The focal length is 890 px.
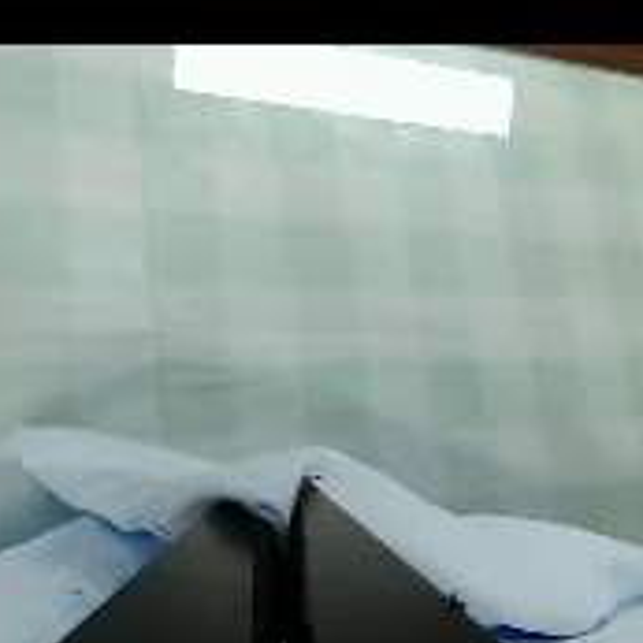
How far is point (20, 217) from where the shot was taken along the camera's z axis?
414 mm

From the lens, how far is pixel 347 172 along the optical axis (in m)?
0.51

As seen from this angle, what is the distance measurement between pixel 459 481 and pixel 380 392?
0.215 feet

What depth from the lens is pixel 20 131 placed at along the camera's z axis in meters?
0.43

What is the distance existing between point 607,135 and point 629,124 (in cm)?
2.7

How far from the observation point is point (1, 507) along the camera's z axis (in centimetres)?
36.8

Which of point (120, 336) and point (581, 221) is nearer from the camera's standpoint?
point (120, 336)

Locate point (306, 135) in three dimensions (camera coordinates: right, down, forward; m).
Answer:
(-0.008, -0.104, 0.509)

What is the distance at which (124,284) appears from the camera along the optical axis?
428 millimetres

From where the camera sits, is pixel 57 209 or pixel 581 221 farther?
pixel 581 221

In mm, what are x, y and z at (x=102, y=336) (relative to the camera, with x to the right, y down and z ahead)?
(-102, 7, 414)

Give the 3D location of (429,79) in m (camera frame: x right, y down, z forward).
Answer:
(0.067, -0.151, 0.569)

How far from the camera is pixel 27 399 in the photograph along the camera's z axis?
388 millimetres

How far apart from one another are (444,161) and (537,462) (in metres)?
0.19

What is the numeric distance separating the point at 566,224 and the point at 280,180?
0.20 metres

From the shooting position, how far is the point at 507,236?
0.56 metres

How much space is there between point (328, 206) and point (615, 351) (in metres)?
0.21

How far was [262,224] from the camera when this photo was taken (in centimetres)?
47.6

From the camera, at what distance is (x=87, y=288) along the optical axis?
16.45 inches

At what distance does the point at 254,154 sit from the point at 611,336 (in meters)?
0.26
